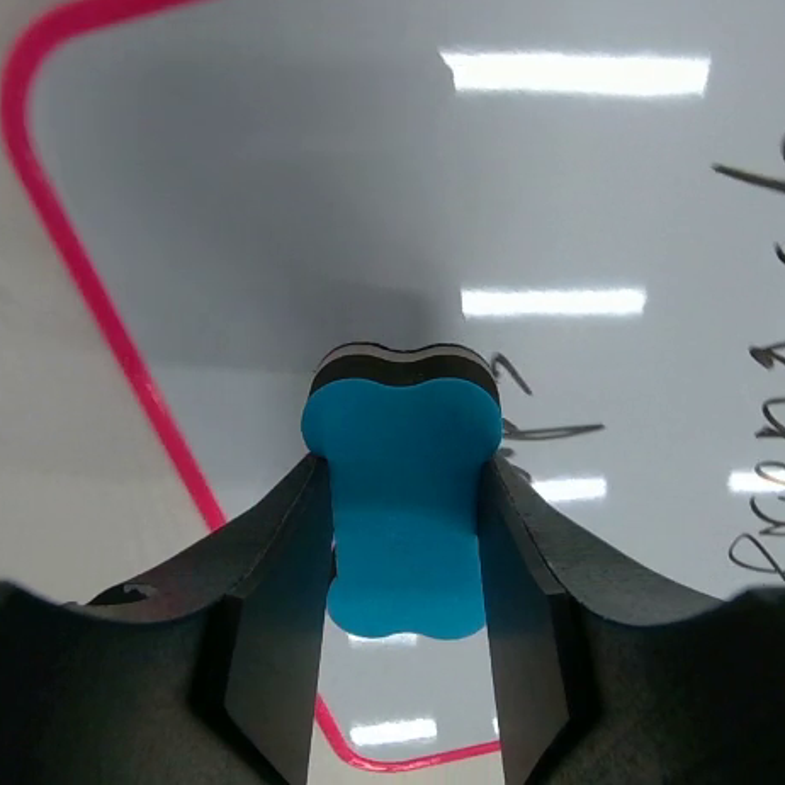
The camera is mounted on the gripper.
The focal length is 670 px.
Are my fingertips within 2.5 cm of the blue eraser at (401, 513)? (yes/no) yes
